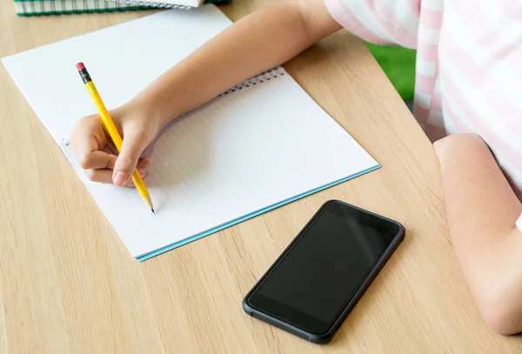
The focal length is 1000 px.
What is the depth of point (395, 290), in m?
0.70
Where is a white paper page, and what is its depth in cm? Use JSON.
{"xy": [232, 164], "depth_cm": 80.9}
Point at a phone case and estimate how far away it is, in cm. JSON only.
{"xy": [349, 306], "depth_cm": 68.8}
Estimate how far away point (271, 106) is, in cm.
86.8
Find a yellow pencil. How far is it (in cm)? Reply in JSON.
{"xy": [113, 130], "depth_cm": 80.9}
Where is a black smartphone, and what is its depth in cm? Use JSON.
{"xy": [324, 271], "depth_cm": 70.8}
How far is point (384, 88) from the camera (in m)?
0.88
